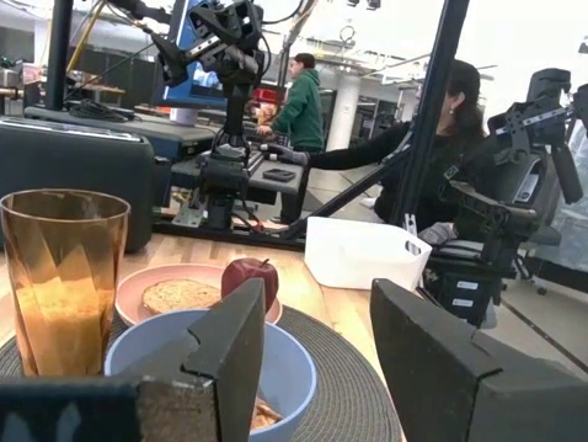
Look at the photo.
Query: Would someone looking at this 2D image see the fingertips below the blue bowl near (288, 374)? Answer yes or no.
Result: No
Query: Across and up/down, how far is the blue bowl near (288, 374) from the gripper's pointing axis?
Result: Left 0.6 centimeters and down 17.1 centimeters
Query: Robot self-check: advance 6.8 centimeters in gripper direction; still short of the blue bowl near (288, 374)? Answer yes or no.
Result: Yes
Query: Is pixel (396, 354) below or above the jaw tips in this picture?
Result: Below
